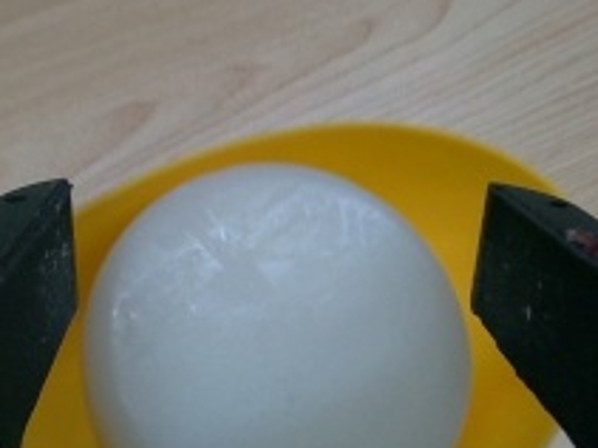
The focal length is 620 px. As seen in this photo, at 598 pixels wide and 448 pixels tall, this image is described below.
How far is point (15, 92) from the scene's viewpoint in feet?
0.589

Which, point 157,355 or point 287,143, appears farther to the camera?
point 287,143

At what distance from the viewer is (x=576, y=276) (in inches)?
3.25

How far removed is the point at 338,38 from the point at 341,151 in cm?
9.5

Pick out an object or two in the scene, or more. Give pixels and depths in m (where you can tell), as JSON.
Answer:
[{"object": "yellow dish", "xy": [449, 180], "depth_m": 0.122}, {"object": "white ball", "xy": [281, 344]}]

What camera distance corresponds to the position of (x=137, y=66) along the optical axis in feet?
0.628

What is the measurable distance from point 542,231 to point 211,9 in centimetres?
15.3

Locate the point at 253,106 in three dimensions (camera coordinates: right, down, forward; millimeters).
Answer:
(-15, -37, 192)

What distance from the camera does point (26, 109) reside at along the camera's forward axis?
0.583ft

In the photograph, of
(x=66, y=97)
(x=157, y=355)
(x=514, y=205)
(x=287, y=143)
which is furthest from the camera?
(x=66, y=97)

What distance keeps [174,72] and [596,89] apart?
142 mm

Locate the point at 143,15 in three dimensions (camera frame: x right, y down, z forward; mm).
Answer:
(-53, -71, 200)

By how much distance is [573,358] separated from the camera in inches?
3.31

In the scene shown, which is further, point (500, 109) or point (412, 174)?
point (500, 109)

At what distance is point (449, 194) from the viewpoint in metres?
0.122

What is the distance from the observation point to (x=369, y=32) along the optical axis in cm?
21.4

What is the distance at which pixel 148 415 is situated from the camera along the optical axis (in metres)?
0.069

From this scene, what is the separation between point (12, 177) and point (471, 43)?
0.158m
